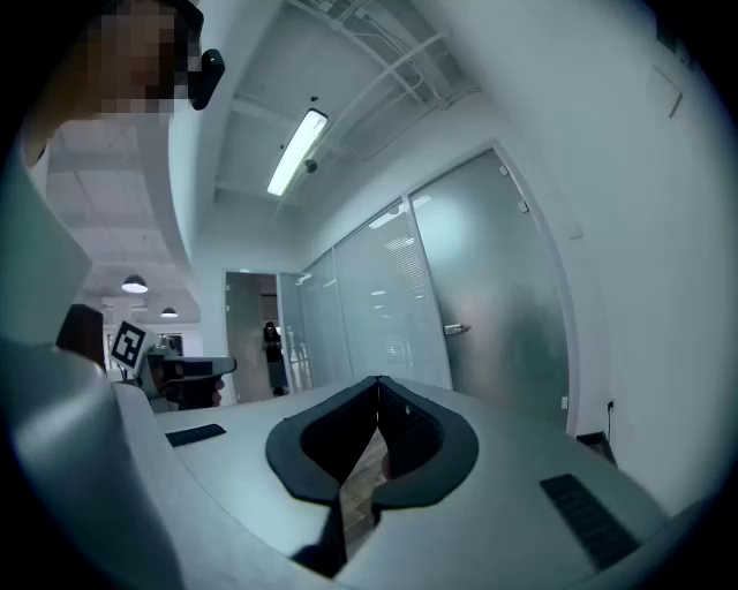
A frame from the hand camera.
- What's the distance to the point at (487, 202) from the camera position? Use metres. Just the number.
= 0.98
- Distance of the point at (475, 299) from the lens? Use metres. Just the number.
= 1.08
- Camera-to-point at (334, 370) range? Use metres. Just the number.
= 2.23
- Tell me the distance between the camera and the point at (253, 202). Use metres. Just the number.
= 2.49
- How far apart are the point at (369, 363) and the point at (353, 256) in real space, point to point? Use metres. Just the number.
= 1.19
- i need the depth for the point at (353, 256)
Use metres. Just the number.
= 1.92
- Along the viewing direction, how far away is the point at (369, 363)? Use metres. Just the number.
= 1.79
